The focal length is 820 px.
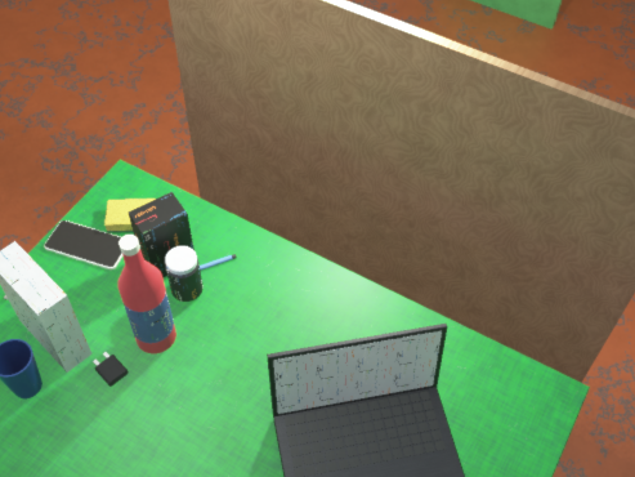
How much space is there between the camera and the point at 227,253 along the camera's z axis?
1.673 m

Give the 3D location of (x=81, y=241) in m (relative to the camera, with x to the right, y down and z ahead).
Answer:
(-0.480, 0.006, 1.676)

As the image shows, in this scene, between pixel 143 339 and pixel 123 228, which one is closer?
pixel 143 339

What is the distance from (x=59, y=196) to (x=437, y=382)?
1.609 meters

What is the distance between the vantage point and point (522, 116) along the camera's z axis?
146.5 centimetres

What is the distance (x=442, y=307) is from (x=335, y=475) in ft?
2.440

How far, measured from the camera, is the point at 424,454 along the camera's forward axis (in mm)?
1414

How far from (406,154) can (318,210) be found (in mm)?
383

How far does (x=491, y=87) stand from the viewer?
1.453 m

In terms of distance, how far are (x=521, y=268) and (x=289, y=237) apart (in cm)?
66.3

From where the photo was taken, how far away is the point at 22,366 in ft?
4.875

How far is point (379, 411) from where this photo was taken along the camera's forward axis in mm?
1458

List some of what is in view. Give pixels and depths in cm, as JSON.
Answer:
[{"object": "box", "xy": [40, 306], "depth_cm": 135.6}, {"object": "cup", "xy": [14, 361], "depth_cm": 146.8}, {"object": "phone", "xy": [85, 244], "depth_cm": 167.2}, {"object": "laptop", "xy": [363, 427], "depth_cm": 144.0}]

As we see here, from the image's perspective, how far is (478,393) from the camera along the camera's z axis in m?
1.495

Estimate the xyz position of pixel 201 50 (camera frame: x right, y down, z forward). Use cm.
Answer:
(-25.5, -41.3, 180.9)

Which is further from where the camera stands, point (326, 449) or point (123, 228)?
point (123, 228)

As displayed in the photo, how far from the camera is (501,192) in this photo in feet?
5.360
